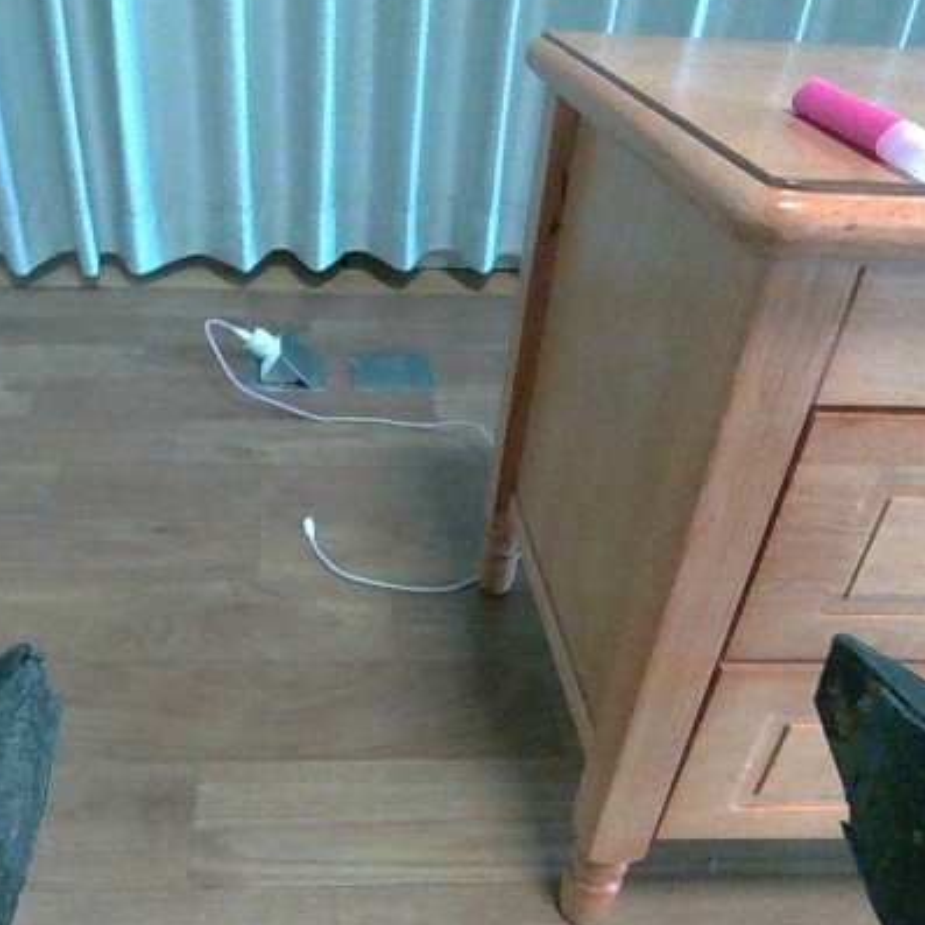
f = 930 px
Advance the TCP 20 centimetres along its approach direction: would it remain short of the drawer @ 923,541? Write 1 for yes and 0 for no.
1
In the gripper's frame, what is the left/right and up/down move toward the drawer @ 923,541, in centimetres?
right 27.9 centimetres / down 17.3 centimetres
